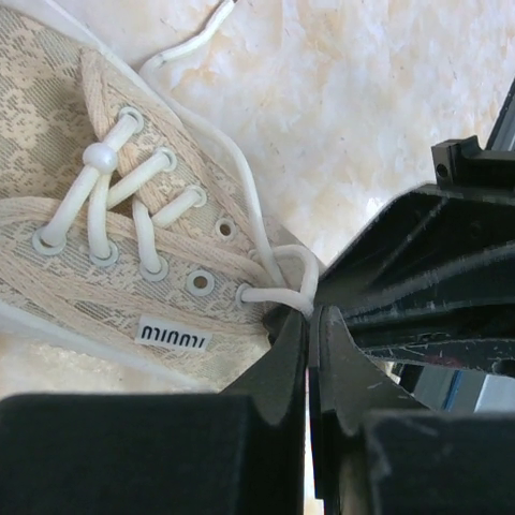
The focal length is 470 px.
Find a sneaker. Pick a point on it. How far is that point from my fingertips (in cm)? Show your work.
Where the fingertips would meet: pixel (316, 318), depth: about 14.9 cm
Sneaker: pixel (54, 217), depth: about 13.4 cm
Forward = object depth - fingertip depth = 13.4 - 14.9 = -1.5 cm
Right of the fingertips: about -7.6 cm
Down from the fingertips: about -3.1 cm
Straight-line distance = sqrt(forward^2 + right^2 + down^2) = sqrt((-1.5)^2 + (-7.6)^2 + (-3.1)^2) = 8.3 cm
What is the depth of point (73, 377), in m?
0.194
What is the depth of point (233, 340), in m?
0.175
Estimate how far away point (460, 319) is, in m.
0.150
